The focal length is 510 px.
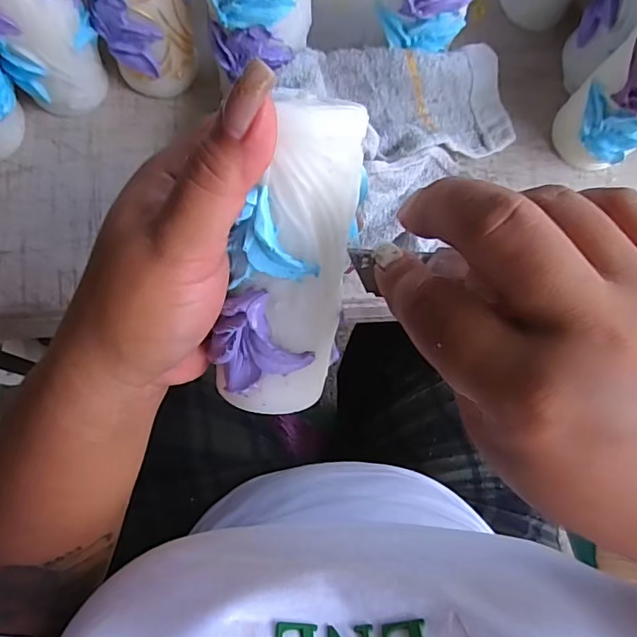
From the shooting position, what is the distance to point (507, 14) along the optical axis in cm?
35.6

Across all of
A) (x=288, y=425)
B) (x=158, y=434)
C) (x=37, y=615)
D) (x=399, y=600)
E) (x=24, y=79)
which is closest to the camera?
(x=399, y=600)

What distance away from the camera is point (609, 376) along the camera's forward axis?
119 mm

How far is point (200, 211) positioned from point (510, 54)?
295 mm

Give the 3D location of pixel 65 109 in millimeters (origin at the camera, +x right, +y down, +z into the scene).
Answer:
(-146, -116, 308)

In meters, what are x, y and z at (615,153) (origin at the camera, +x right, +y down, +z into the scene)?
(0.169, -0.091, 0.310)

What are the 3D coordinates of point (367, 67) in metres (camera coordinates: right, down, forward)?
(0.027, -0.136, 0.304)

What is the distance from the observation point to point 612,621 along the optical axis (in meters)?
0.182

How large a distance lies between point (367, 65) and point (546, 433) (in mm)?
247

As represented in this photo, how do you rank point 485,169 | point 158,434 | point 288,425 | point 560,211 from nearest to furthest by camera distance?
point 560,211
point 485,169
point 158,434
point 288,425

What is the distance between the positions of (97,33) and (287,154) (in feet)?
0.654

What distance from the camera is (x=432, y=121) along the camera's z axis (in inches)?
12.96

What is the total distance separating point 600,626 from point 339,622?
0.097 metres

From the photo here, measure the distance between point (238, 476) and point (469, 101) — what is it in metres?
0.307

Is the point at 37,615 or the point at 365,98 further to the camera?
the point at 365,98

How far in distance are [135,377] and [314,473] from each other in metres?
0.220

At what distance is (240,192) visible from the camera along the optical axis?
0.157 m

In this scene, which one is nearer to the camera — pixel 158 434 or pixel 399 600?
pixel 399 600

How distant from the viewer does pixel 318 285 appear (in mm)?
181

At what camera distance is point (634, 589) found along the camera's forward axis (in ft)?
0.641

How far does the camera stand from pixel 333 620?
18.4 centimetres

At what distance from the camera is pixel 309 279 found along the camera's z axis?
0.585ft

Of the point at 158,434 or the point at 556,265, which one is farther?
the point at 158,434
